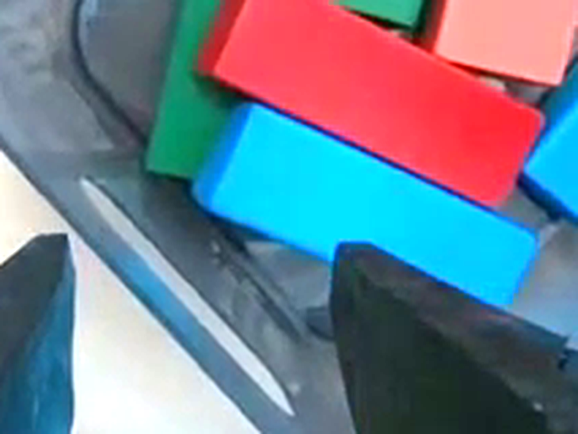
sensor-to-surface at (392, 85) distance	19.1 cm
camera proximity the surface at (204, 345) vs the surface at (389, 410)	the surface at (389, 410)
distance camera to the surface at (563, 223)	23.2 cm
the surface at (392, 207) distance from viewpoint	19.7 cm
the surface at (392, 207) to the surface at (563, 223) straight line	5.6 cm
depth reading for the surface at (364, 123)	19.1 cm
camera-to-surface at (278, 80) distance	18.1 cm
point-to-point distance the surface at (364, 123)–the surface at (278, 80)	2.2 cm
